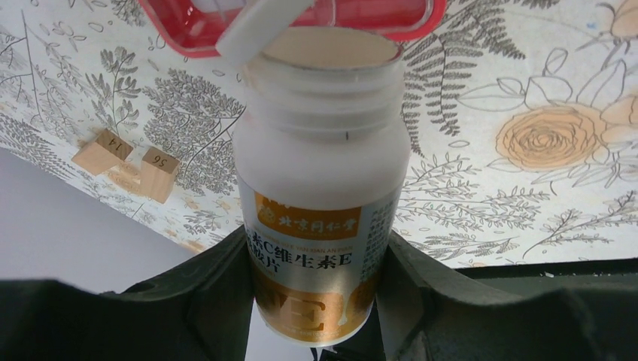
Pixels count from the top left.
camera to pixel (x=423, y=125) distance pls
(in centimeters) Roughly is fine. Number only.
16

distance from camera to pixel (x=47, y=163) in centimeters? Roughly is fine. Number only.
37

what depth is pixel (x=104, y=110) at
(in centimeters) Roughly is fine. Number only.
24

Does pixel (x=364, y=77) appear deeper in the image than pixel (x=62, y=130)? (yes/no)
no

